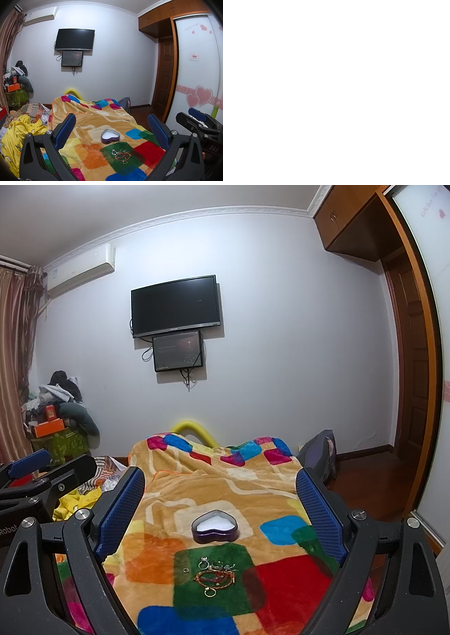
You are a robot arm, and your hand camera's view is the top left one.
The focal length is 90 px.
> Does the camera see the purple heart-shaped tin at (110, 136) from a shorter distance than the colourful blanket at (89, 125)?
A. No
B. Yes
B
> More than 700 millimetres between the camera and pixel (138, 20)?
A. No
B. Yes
B
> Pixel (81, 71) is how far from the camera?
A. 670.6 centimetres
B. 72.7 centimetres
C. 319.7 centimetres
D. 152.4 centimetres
D
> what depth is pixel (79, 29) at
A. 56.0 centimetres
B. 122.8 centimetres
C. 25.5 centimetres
B
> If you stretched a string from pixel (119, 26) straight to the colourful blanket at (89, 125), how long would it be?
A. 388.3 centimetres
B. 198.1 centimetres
B
